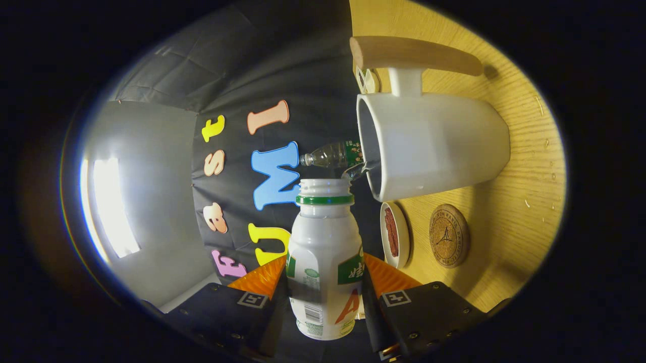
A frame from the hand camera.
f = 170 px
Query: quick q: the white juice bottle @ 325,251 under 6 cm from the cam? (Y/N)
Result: N
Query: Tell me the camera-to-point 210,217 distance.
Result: That's 95.1 cm.
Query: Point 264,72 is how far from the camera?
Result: 65.6 cm or so.
